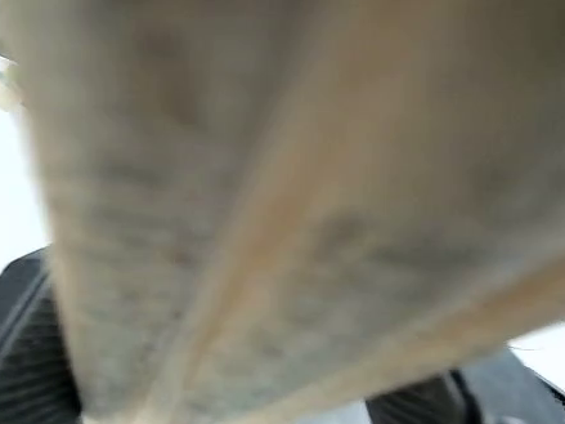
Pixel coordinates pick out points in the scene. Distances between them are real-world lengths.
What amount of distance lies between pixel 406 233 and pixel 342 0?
26 millimetres

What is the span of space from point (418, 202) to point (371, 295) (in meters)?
0.014

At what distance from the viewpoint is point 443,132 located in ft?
0.142

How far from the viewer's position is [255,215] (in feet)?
0.151

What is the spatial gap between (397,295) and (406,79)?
0.027 meters

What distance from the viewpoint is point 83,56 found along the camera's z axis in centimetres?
4.6

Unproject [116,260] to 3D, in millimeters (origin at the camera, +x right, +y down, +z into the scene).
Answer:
(-22, 6, 49)

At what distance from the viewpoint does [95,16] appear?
4.9 cm

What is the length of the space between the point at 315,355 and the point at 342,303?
0.013 metres

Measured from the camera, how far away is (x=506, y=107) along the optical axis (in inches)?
1.69

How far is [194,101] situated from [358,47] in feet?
0.059

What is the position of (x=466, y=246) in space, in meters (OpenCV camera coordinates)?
(0.021, 0.004, 0.049)

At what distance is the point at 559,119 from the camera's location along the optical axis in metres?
0.044

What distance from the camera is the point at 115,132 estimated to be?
0.044 metres

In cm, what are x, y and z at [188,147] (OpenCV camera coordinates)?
(-1.1, -0.7, 4.3)

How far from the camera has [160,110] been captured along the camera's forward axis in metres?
0.043

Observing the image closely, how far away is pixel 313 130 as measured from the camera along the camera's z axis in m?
0.043

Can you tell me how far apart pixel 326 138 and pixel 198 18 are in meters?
0.020
